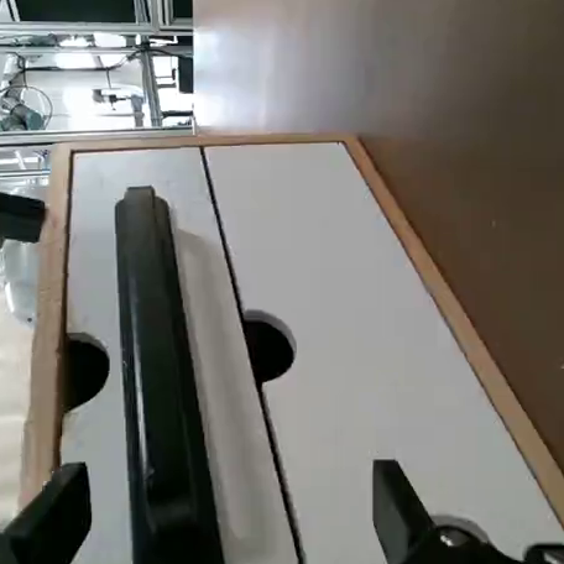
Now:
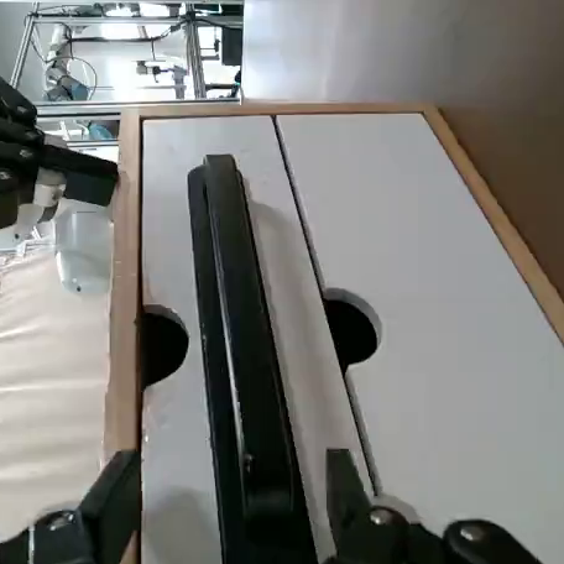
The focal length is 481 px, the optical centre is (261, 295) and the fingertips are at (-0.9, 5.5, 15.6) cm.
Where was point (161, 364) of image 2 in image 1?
[82, 389]
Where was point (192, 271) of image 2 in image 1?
[116, 298]
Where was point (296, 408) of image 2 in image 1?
[211, 425]
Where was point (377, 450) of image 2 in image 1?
[287, 459]
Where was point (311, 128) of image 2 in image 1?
[237, 158]
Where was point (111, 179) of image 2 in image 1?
[39, 216]
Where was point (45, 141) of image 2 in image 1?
out of view
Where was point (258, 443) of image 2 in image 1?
[161, 457]
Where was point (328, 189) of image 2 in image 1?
[250, 216]
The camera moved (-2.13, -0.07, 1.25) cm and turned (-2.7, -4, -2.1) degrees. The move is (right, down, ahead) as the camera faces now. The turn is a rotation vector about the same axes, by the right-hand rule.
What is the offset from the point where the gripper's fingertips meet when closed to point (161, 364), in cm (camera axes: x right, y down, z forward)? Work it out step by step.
In image 1: (82, 389)
Lens distortion: small
With the camera's turn undone = (82, 389) rotated by (2.7, 4, 2.1) degrees = (118, 358)
Parallax in x = 118 - 161 = -43 px
Pixels from centre = 118 - 261 = -143 px
Depth = (focal length * move right - pixels from centre * move ahead) / parallax = (481 * (-2.13) - (-143) * 1.25) / (-43) = (-1024.53 - (-178.75)) / (-43) = -845.78 / (-43) = 19.7 cm
Right of the camera = (x - centre x) * depth / focal length = (161 - 261) * 19.7 / 481 = -4.1 cm
Down from the camera = (y - centre y) * depth / focal length = (364 - 295) * 19.7 / 481 = 2.8 cm
From the fingertips = (right, down, depth) - fingertips = (-4.1, 2.8, 19.7) - (-0.9, 5.5, 15.6) = (-3.2, -2.7, 4.1) cm
Between the fingers? no
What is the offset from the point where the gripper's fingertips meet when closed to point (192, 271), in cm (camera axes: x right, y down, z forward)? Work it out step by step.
In image 1: (116, 298)
Lens distortion: small
With the camera's turn undone = (116, 298) rotated by (2.7, 4, 2.1) degrees = (152, 271)
Parallax in x = 152 - 192 = -40 px
Pixels from centre = 152 - 261 = -109 px
Depth = (focal length * move right - pixels from centre * move ahead) / parallax = (481 * (-2.13) - (-109) * 1.25) / (-40) = (-1024.53 - (-136.25)) / (-40) = -888.28 / (-40) = 22.2 cm
Right of the camera = (x - centre x) * depth / focal length = (192 - 261) * 22.2 / 481 = -3.2 cm
Down from the camera = (y - centre y) * depth / focal length = (271 - 295) * 22.2 / 481 = -1.1 cm
From the fingertips = (right, down, depth) - fingertips = (-3.2, -1.1, 22.2) - (-0.9, 5.5, 15.6) = (-2.3, -6.6, 6.6) cm
Between the fingers? no
